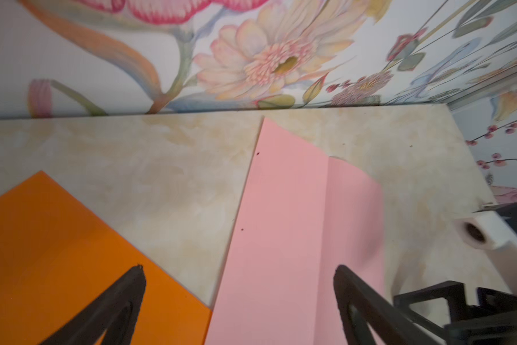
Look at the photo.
Question: What's the sideways direction that gets the gripper in line with the pink paper near column 308, row 224?
Answer: Right

Question: If the gripper moves 5 centimeters forward, will its fingertips overshoot the pink paper near column 308, row 224? (Y/N)
Answer: N

